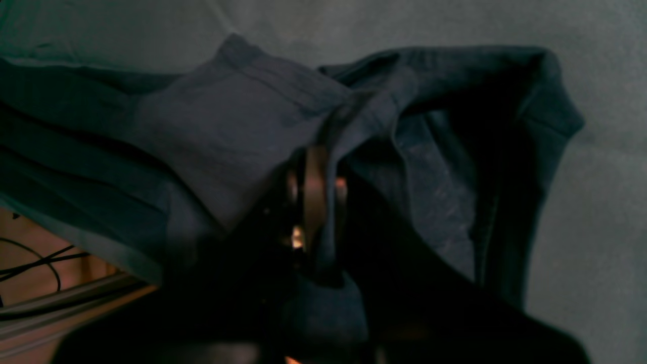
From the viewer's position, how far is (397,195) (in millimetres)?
141

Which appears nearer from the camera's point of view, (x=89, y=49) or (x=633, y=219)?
(x=633, y=219)

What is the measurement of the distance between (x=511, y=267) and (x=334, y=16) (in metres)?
0.167

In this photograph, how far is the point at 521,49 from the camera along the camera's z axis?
11.2 centimetres

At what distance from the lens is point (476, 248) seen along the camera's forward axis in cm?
14.0

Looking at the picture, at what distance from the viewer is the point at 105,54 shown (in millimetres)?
236

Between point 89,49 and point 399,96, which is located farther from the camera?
point 89,49

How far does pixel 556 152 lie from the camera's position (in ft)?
0.369

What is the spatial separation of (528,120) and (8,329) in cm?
43.3

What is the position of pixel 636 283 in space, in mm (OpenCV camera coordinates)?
(143, 47, 124)

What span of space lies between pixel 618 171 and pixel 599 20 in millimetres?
71

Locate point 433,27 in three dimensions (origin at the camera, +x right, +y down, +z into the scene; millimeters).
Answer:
(59, -84, 150)

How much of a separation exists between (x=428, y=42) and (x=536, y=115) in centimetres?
6.9

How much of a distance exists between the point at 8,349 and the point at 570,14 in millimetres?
475

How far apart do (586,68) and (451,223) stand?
96 millimetres

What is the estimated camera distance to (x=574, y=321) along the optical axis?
0.131m

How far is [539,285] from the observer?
13.6 centimetres

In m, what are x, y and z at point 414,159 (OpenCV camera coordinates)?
(0.047, -0.012, 0.146)

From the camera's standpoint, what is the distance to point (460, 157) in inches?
5.65

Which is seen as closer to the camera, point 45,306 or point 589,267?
point 589,267

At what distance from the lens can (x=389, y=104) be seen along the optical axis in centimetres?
12.2
